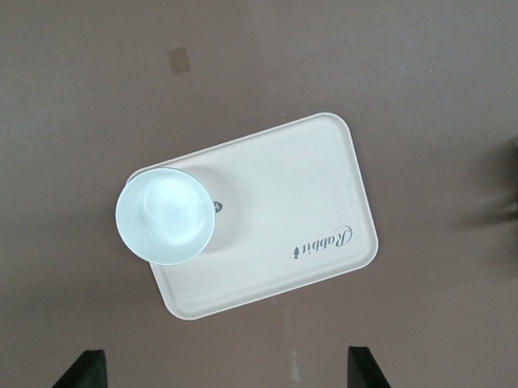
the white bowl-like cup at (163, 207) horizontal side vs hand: left
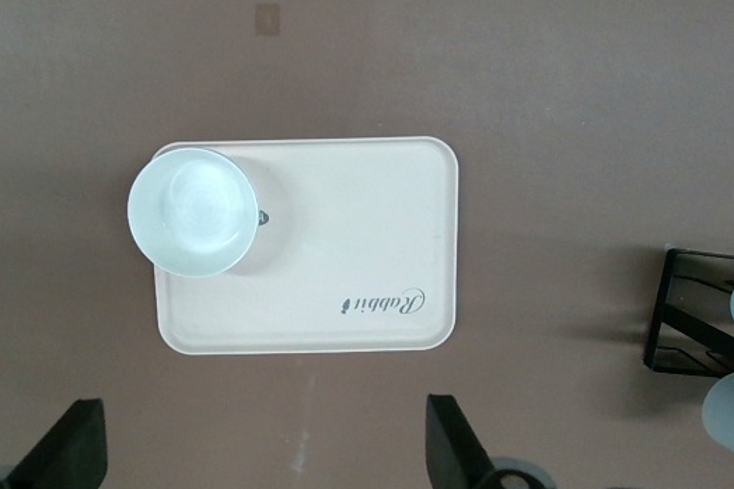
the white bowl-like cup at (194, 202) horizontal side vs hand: left
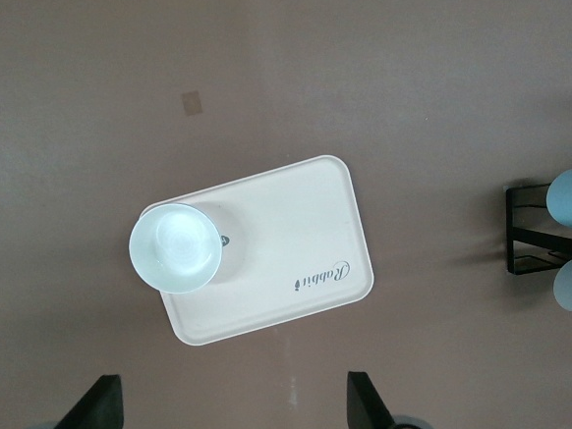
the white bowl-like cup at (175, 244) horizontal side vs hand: left
